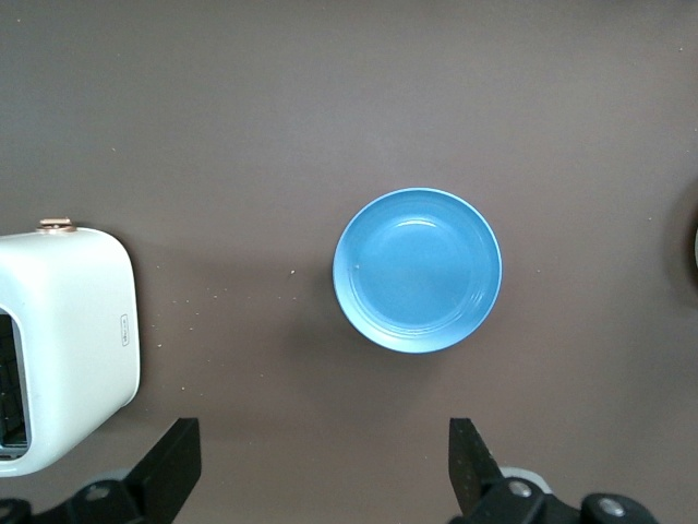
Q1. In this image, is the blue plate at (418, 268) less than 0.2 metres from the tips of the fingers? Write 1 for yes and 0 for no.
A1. 0

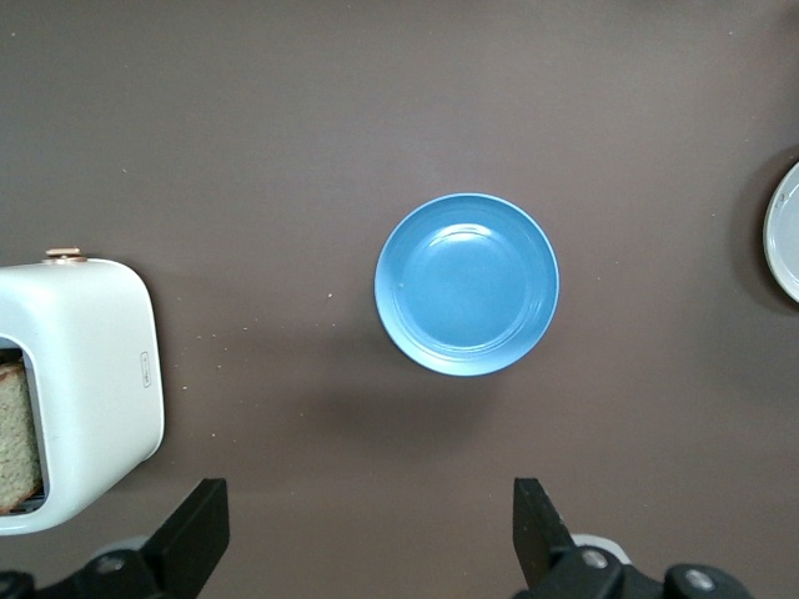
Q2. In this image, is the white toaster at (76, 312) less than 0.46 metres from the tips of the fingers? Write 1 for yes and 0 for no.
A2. 1

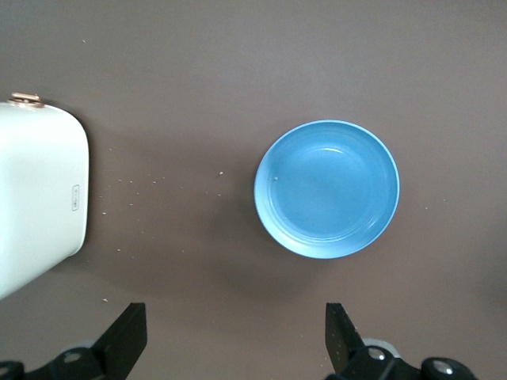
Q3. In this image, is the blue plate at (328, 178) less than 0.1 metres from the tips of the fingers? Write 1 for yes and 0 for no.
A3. 0

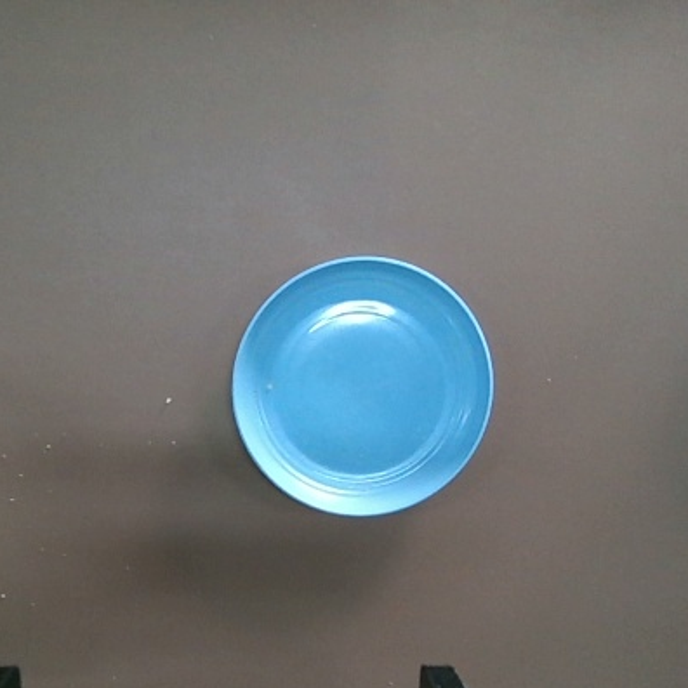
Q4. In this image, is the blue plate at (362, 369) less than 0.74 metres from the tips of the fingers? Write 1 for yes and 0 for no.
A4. 1

